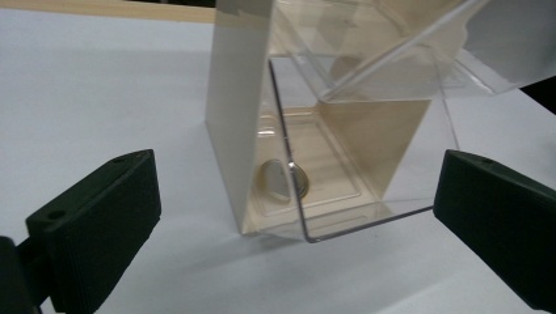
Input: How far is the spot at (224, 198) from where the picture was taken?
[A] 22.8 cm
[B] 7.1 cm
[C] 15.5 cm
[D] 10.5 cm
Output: [A] 22.8 cm
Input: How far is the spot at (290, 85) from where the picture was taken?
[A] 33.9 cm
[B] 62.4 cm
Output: [A] 33.9 cm
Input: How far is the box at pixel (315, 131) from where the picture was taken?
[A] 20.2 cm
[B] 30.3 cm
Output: [B] 30.3 cm
